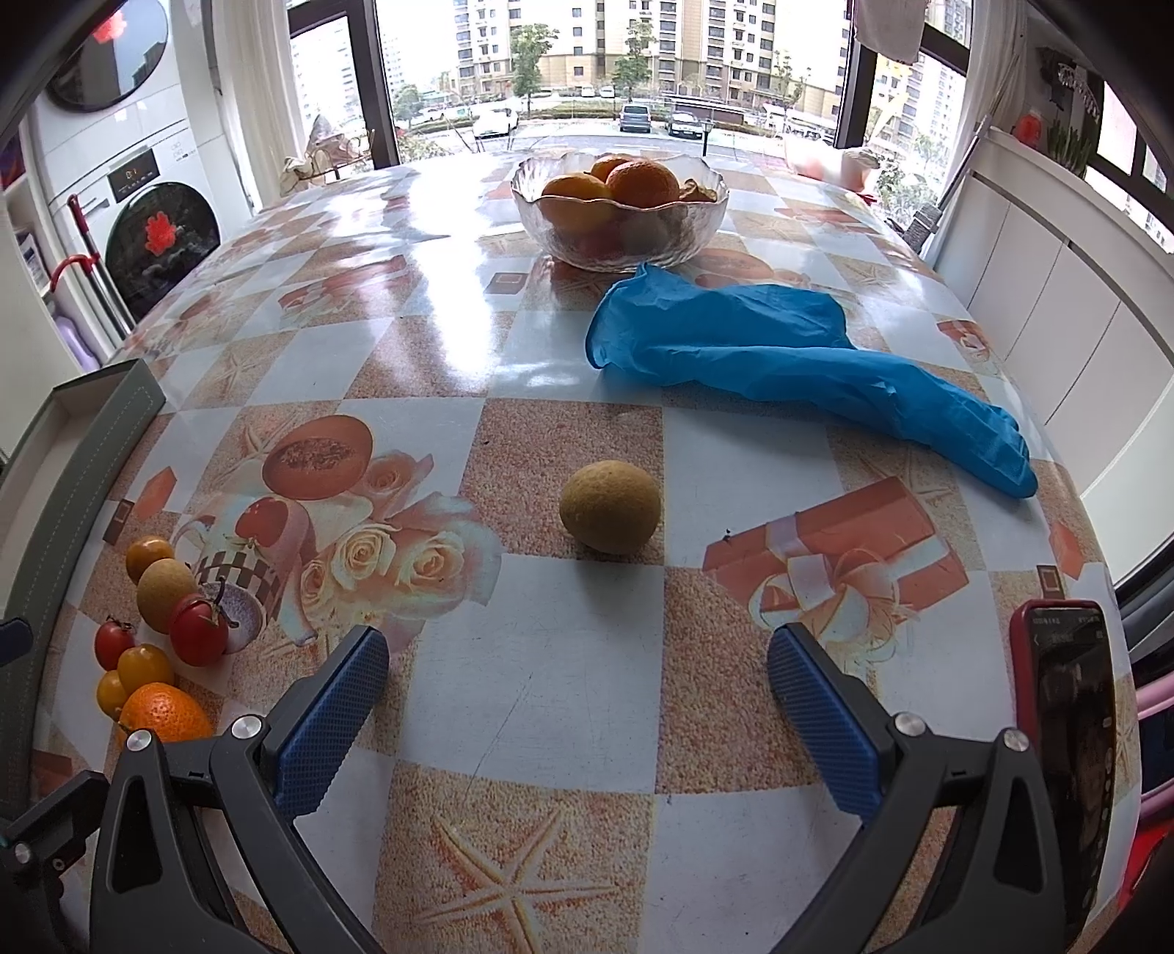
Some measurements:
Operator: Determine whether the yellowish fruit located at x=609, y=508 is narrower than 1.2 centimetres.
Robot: No.
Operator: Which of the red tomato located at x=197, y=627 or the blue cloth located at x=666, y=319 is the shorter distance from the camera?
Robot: The red tomato, it seems.
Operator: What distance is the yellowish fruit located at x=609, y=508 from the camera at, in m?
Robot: The camera is 0.116 metres from the yellowish fruit located at x=609, y=508.
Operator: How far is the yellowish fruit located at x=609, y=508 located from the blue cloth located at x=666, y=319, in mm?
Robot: Close to 90 millimetres.
